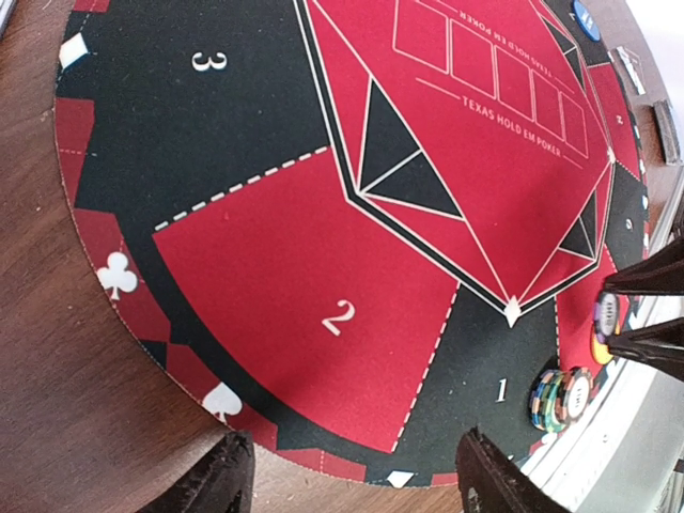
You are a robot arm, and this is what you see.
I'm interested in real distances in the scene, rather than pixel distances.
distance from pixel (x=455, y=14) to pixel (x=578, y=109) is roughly 0.135 metres
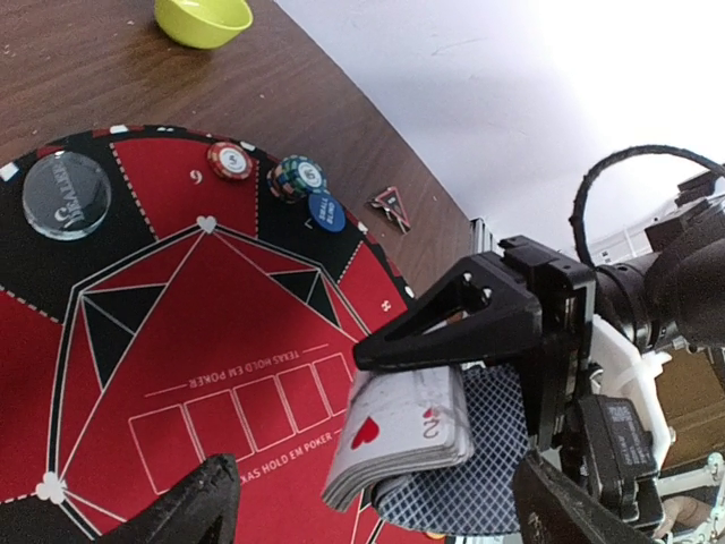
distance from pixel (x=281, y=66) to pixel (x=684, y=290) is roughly 0.492 metres
